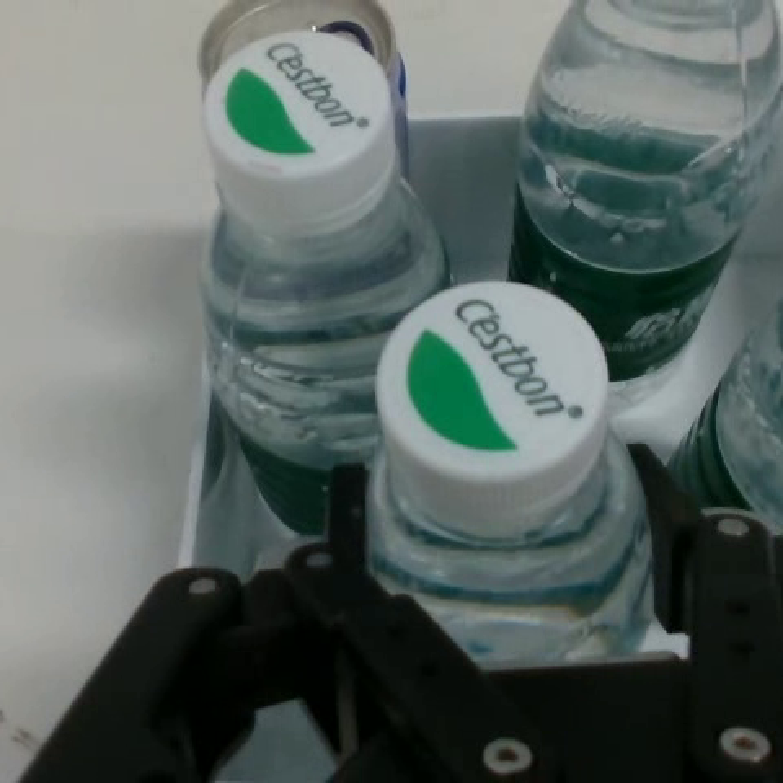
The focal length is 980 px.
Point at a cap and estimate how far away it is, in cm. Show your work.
Position in the image: (493, 371)
Edges: (492, 283), (492, 537)
Span in the image = 537 − 283 = 254 px
Real span ≈ 3.9 cm
Distance from the camera = focal length × real span ÷ span in the image = 980 × 3.9 ÷ 254 = 15.0 cm
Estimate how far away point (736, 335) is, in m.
0.340
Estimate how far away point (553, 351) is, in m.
0.145
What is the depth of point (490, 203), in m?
0.329
